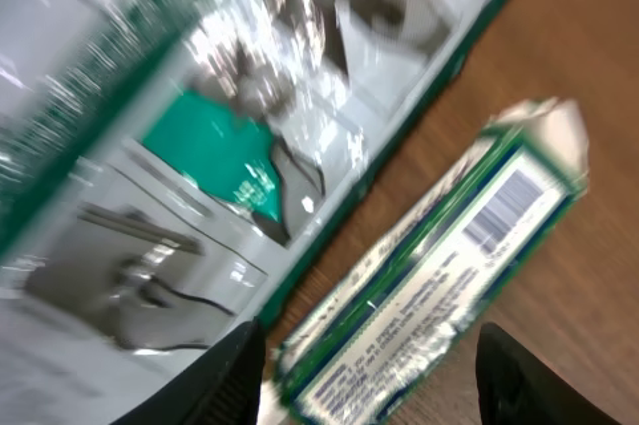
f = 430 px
What's the overall length of the white barcode strip, in centimeters? Just the number.
Answer:
2.1
